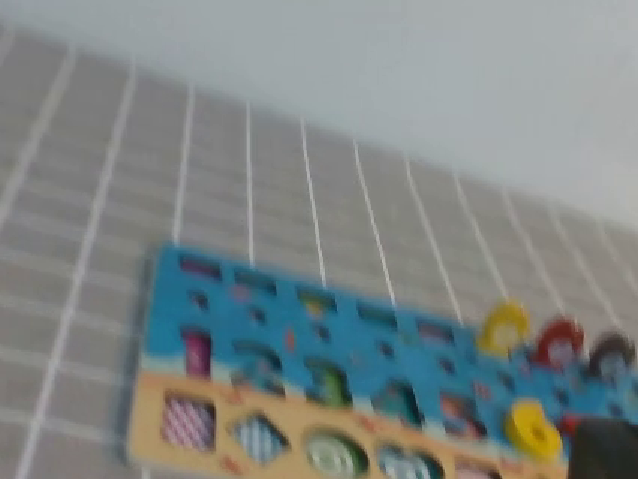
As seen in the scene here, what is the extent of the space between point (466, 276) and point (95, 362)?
30.2 cm

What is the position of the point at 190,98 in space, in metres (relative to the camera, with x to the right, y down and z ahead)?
(-0.101, -0.111, 0.725)

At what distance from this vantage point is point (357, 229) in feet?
2.082

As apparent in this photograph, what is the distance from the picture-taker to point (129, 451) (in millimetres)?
373

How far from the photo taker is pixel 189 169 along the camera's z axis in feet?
2.029

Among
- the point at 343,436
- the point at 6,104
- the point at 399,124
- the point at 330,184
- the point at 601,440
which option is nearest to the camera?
the point at 601,440

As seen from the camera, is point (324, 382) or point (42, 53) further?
point (42, 53)

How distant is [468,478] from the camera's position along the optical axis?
17.43 inches

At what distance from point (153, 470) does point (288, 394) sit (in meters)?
0.090

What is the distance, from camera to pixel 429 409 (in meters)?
0.477

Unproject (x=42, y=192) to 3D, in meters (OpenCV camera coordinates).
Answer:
(-0.159, -0.027, 0.526)

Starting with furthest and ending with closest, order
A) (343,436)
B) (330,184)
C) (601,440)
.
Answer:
1. (330,184)
2. (343,436)
3. (601,440)

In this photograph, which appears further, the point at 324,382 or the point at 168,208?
the point at 168,208

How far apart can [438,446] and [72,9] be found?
45.9 cm

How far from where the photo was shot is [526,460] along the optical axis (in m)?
0.471

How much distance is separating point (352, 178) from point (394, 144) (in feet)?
0.318

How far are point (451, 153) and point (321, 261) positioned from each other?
0.263 metres

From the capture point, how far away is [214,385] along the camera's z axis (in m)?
0.429

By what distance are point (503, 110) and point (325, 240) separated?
257 millimetres

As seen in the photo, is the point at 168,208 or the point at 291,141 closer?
the point at 168,208

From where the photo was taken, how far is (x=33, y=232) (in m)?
0.488

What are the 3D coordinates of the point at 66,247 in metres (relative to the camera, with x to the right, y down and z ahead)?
(-0.135, 0.004, 0.487)

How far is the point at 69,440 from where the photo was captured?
371 mm
